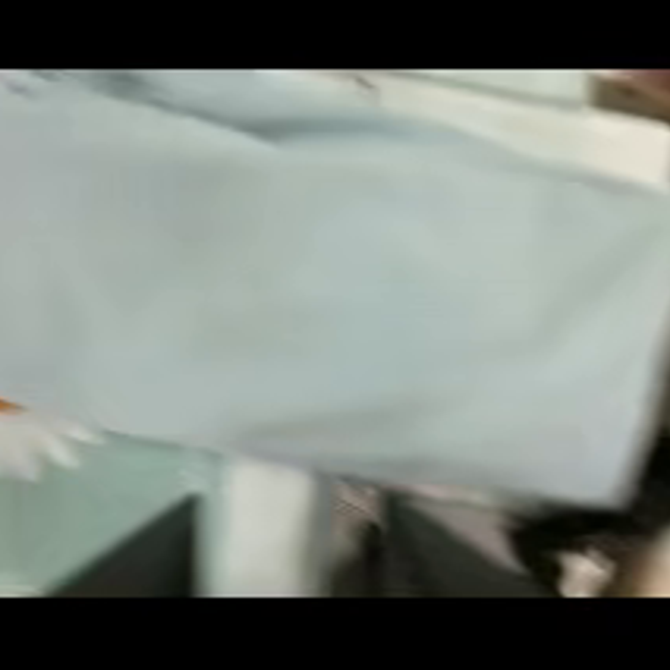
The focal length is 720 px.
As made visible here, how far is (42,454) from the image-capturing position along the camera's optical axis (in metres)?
0.45

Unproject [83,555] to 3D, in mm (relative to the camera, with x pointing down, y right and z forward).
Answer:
(146, -167, 462)

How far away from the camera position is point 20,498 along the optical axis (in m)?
0.46

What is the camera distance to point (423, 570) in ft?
0.51

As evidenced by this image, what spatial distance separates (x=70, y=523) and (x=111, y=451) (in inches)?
2.33

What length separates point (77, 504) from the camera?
1.497ft

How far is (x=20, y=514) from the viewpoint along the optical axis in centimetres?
45.6

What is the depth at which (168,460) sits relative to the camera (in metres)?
0.45

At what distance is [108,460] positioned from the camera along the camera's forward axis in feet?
1.48

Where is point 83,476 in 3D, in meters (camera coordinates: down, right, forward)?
(0.091, -0.163, 0.452)

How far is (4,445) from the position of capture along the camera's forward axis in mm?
444

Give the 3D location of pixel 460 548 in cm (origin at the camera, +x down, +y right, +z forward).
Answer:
(4.6, 2.7, 15.6)

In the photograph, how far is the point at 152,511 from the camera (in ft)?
1.51
